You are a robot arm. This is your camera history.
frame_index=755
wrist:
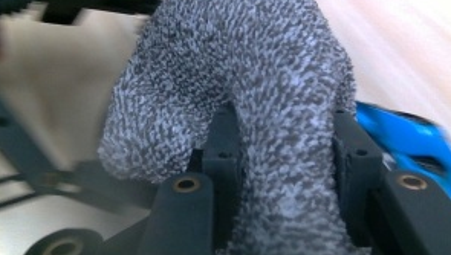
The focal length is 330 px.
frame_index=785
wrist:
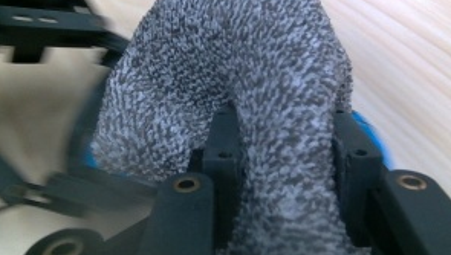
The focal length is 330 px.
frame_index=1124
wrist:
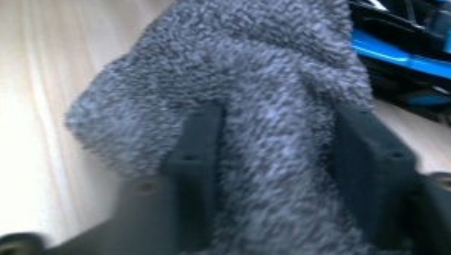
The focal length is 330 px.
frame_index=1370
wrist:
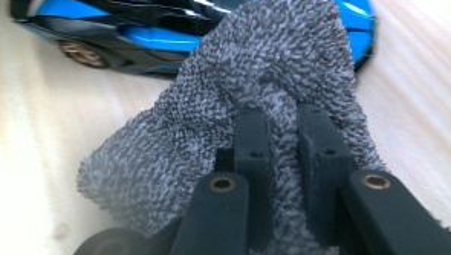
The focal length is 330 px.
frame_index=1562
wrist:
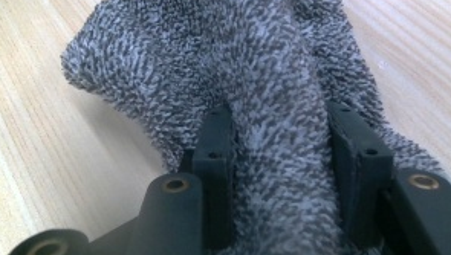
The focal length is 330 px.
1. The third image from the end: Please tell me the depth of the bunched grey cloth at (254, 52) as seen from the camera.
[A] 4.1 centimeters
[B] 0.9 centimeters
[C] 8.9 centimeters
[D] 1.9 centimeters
[C]
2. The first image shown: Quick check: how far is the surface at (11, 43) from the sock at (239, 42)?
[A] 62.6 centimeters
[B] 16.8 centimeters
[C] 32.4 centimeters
[B]
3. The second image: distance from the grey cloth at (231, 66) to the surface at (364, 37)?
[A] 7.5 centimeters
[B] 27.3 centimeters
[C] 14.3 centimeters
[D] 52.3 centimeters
[C]
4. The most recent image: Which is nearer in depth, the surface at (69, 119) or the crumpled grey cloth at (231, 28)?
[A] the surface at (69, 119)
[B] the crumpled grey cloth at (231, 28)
[B]
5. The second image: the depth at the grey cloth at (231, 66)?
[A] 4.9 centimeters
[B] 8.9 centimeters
[B]
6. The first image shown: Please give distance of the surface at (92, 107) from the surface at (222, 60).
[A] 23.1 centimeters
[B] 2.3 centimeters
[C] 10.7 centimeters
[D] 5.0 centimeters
[C]
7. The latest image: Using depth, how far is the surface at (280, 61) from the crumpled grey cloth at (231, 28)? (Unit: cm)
1.7 centimeters
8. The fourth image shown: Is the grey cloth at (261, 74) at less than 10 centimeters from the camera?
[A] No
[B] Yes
[B]
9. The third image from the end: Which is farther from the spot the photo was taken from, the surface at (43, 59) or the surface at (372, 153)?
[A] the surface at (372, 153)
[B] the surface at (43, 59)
[B]
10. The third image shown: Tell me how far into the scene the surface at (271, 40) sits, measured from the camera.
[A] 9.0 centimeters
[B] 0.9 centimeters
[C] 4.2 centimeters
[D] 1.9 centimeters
[A]
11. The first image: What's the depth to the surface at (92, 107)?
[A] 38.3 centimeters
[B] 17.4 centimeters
[B]
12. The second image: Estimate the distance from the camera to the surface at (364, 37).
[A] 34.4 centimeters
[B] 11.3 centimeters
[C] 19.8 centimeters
[C]
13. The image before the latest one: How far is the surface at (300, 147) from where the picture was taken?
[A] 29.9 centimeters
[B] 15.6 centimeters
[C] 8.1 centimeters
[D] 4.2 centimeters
[C]
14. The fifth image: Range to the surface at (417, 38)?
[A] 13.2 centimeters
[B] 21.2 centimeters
[A]
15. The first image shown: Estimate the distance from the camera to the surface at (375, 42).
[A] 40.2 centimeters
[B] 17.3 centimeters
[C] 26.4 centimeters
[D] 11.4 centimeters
[B]
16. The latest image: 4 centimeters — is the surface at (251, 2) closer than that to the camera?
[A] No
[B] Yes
[A]
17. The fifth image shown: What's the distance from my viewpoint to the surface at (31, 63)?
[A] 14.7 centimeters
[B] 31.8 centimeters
[A]
